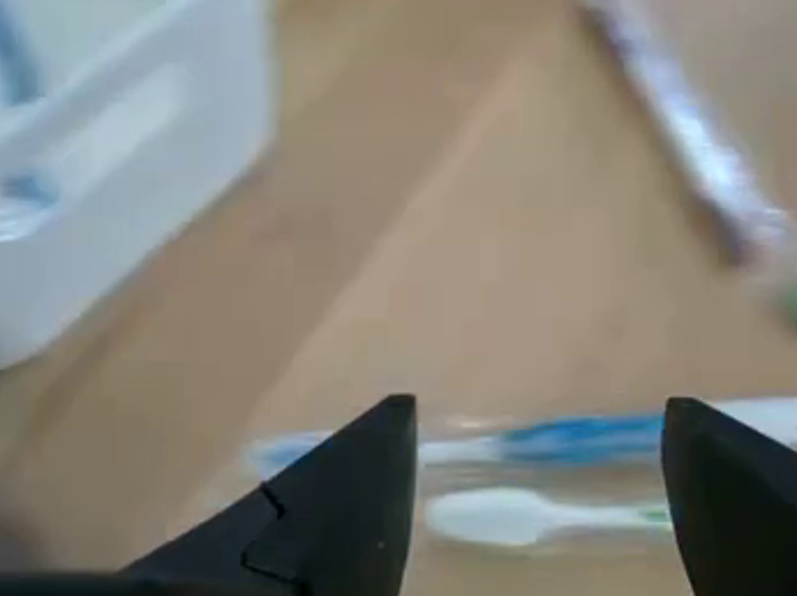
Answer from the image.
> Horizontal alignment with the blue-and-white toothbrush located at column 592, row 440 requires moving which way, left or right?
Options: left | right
right
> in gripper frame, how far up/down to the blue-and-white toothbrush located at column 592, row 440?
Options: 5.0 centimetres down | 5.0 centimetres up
5.0 centimetres down
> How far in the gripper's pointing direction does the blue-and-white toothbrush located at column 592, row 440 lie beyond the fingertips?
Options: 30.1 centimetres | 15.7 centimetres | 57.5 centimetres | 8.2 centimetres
8.2 centimetres
